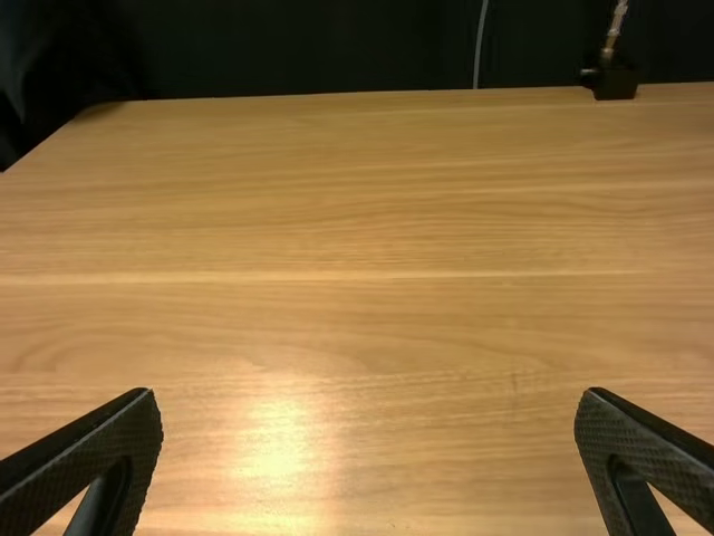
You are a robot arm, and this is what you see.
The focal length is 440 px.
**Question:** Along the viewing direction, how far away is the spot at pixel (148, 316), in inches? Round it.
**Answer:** 12

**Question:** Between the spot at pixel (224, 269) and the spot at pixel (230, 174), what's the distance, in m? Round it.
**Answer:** 0.14

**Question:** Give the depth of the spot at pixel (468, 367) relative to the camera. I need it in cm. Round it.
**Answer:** 25

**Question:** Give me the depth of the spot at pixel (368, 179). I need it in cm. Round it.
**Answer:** 41

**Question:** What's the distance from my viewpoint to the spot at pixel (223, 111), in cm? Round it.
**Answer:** 56

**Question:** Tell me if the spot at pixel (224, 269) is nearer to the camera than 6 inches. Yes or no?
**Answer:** No

